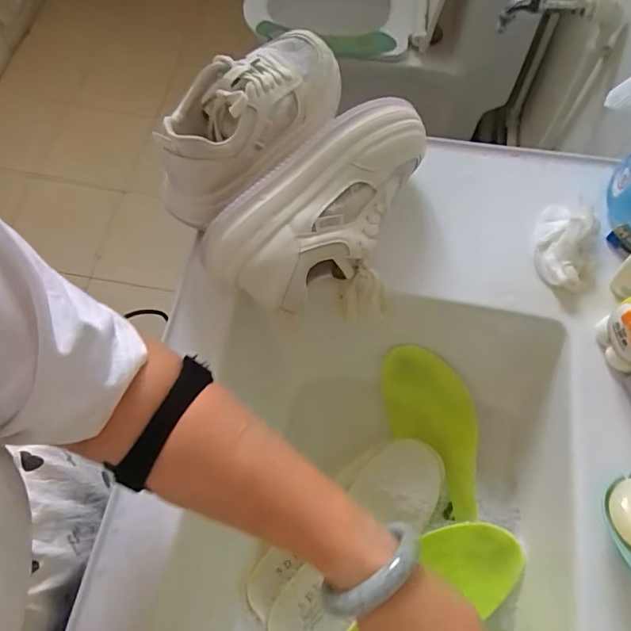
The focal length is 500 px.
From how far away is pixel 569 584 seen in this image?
1.491ft

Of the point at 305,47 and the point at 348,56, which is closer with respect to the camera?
the point at 305,47

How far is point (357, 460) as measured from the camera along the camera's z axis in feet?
1.80

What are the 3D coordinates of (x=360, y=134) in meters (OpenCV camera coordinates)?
(0.040, -0.162, 0.449)

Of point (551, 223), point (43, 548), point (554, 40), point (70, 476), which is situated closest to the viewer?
point (43, 548)

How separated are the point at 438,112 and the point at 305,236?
3.266ft

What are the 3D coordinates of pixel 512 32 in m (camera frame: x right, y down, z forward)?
(0.411, -0.591, 1.049)

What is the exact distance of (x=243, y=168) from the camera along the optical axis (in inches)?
19.26

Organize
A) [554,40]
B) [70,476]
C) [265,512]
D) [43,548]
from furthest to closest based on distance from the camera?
[554,40] → [70,476] → [43,548] → [265,512]

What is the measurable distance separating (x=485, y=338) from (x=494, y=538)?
7.68 inches

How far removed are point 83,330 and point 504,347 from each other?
0.39 metres

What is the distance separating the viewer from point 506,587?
0.47m

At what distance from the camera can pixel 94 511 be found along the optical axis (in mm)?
488

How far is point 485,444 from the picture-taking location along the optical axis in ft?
1.75

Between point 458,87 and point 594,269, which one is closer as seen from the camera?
point 594,269

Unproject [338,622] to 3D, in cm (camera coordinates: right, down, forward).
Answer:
(2.1, 29.0, 47.5)

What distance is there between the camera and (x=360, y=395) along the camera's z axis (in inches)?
22.10

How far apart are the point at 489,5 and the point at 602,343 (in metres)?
0.89

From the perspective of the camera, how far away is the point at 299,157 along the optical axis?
1.475 ft

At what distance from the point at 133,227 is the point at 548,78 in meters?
1.20

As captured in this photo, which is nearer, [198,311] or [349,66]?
[198,311]

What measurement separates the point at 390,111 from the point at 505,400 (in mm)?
310

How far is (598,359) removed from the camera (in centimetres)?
46.6
